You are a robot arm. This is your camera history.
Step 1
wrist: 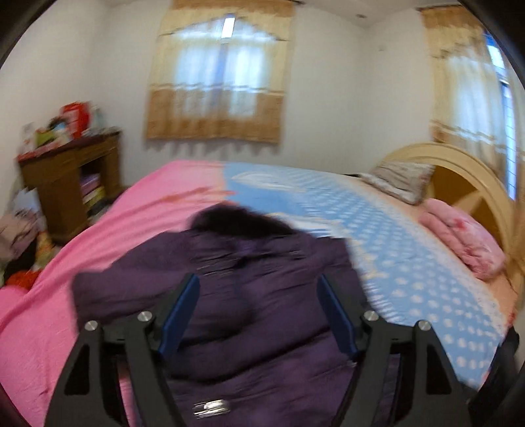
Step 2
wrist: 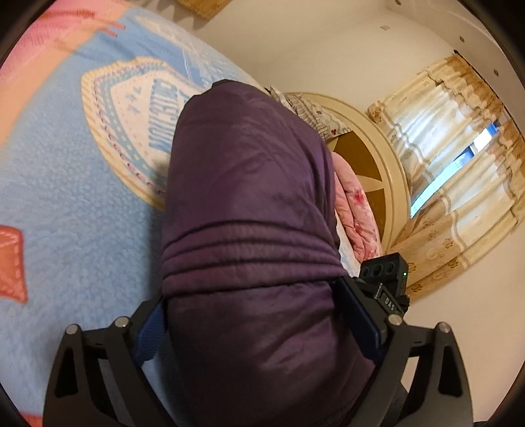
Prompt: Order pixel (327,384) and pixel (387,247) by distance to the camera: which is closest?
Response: pixel (327,384)

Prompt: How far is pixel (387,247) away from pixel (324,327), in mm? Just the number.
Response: 1355

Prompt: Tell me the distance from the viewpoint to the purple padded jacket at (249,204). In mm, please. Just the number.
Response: 89

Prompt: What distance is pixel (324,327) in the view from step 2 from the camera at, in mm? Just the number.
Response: 83

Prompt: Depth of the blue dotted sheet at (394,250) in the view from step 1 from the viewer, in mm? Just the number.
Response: 529

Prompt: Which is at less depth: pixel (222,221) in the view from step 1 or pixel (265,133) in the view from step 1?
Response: pixel (222,221) in the view from step 1

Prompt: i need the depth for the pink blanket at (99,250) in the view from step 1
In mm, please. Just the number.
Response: 335

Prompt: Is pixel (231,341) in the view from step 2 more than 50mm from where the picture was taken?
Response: Yes

